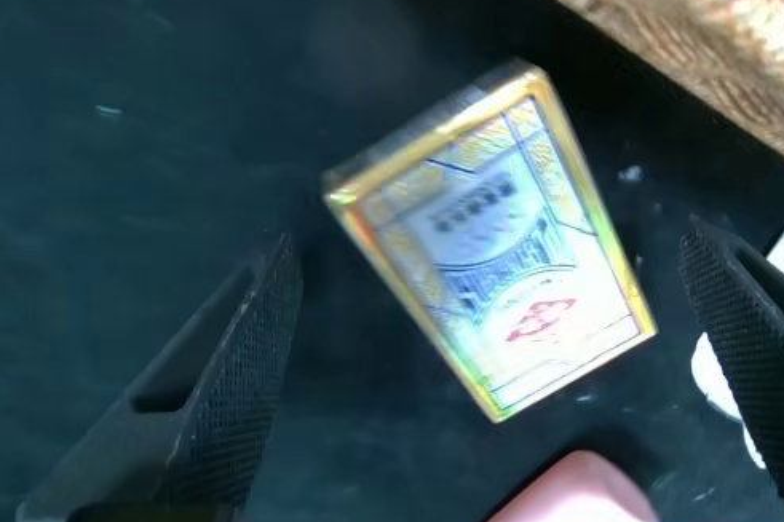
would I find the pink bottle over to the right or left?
Right.
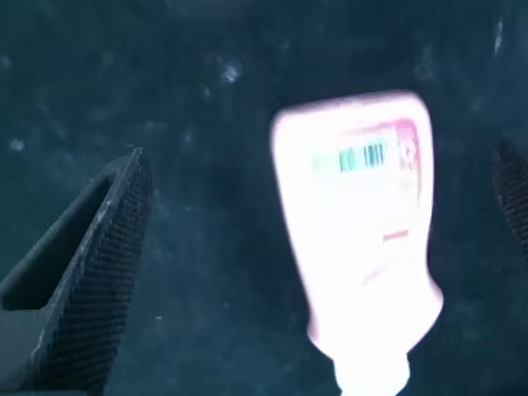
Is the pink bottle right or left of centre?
Right.
